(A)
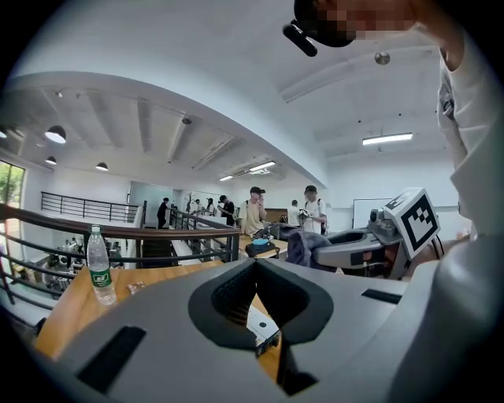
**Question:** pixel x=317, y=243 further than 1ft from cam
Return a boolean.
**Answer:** false

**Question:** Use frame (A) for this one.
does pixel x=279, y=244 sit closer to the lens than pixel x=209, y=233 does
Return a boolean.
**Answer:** false

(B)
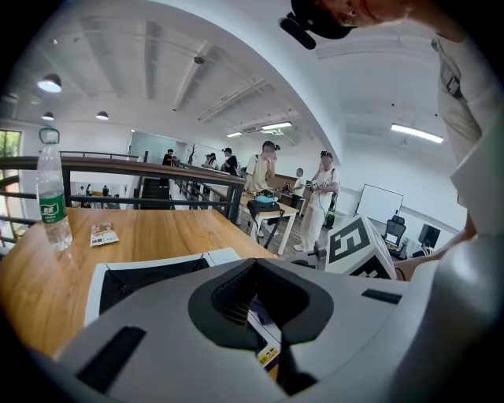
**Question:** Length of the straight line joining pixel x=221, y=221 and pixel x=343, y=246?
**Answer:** about 2.0ft

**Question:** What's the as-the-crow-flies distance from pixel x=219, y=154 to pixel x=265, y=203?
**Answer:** about 16.0ft

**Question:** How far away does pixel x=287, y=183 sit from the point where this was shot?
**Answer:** about 14.3ft

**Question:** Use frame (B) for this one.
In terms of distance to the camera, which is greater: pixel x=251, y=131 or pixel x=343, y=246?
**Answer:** pixel x=251, y=131

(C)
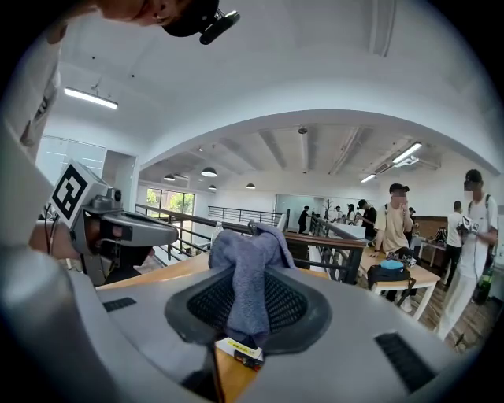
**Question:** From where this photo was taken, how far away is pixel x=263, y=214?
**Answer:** about 21.2ft

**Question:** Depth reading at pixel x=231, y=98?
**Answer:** about 4.2ft

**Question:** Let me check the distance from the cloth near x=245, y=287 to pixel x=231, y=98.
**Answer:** about 6.5ft

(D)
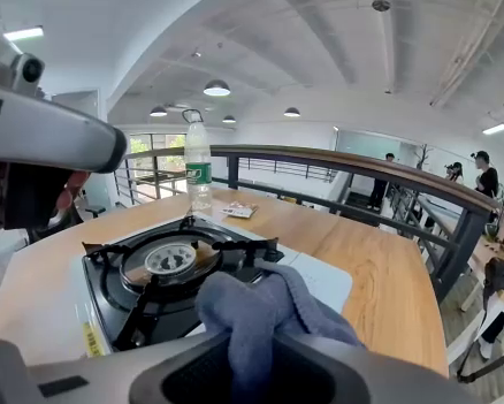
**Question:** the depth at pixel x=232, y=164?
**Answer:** about 3.7ft

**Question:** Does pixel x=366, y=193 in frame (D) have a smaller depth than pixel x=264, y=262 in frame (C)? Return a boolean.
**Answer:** false

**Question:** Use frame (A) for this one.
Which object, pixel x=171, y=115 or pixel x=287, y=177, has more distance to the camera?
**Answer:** pixel x=287, y=177

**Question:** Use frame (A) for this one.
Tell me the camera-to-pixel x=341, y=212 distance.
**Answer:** about 10.8ft

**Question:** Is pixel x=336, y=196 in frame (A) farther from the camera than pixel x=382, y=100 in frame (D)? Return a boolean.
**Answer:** false

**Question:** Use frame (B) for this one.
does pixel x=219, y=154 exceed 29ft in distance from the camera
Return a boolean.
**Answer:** false

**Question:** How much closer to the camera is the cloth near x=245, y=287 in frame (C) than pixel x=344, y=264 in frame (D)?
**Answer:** 0.8ft

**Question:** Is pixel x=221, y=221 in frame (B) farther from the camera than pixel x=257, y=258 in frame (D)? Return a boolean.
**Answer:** true

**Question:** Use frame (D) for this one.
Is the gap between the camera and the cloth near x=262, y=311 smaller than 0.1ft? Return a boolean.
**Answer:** false

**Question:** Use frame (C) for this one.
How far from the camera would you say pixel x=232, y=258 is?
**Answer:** about 0.3ft

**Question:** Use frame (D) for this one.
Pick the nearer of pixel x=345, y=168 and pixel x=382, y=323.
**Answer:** pixel x=382, y=323

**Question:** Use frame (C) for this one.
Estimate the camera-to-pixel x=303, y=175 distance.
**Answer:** about 18.5ft

